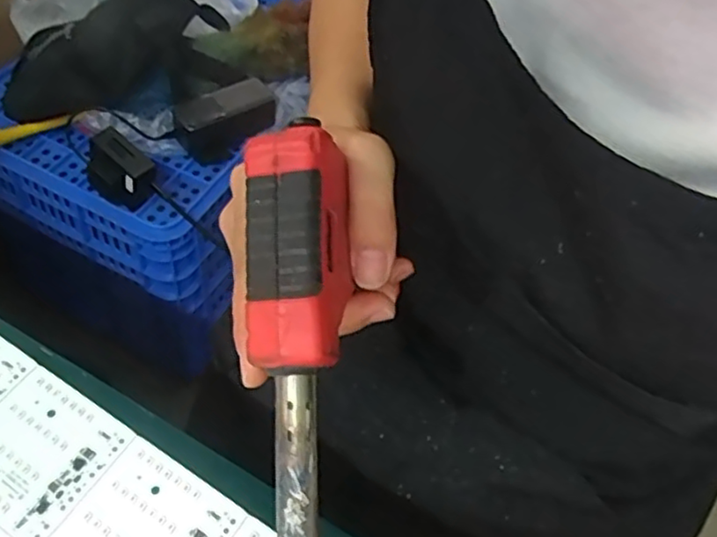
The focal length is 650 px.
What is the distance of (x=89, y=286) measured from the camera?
3.241 ft

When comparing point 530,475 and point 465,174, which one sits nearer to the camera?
point 465,174

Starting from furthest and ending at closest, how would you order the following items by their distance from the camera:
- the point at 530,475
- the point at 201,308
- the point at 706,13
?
the point at 201,308 > the point at 530,475 > the point at 706,13

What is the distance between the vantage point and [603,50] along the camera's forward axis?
0.765ft

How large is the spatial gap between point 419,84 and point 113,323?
2.694ft

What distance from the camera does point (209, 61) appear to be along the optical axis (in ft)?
2.897

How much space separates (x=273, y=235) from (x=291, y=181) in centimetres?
1.9

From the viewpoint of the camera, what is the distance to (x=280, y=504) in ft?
0.694

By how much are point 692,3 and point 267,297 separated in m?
0.155

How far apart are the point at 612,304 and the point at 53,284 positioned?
92.0 cm

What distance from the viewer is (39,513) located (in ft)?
0.787

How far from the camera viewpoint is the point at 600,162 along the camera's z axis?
0.203 metres

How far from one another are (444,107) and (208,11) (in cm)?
76.1

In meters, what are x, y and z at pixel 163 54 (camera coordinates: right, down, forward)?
(-0.260, -0.285, 0.854)

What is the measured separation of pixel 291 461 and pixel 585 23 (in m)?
0.179

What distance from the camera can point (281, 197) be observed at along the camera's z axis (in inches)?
8.60

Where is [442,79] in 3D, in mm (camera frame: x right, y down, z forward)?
(34, -76, 270)

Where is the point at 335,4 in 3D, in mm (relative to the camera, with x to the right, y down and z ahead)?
(-15, -160, 400)

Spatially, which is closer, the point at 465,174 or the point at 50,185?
the point at 465,174

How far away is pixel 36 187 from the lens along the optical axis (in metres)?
0.822

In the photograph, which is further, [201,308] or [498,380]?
[201,308]

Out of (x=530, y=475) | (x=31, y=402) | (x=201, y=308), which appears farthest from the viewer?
(x=201, y=308)

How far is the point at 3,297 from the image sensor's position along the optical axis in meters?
0.933
